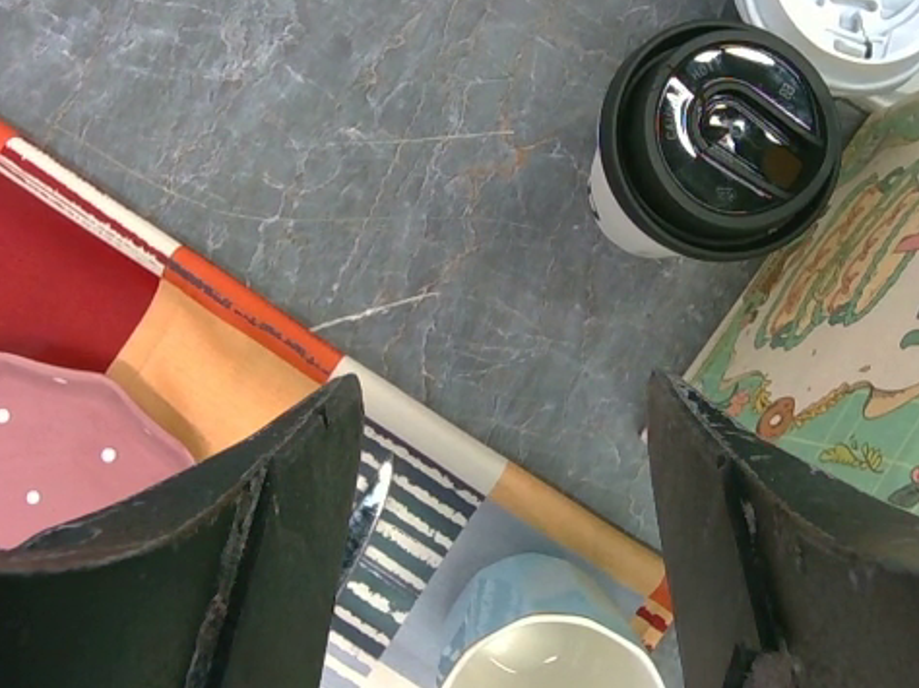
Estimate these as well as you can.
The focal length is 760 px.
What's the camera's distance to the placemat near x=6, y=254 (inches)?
14.1 inches
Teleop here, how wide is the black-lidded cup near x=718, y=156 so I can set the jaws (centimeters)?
8.3 centimeters
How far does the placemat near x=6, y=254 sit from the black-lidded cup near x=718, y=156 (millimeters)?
327 millimeters
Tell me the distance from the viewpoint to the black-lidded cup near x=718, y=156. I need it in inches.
10.4 inches
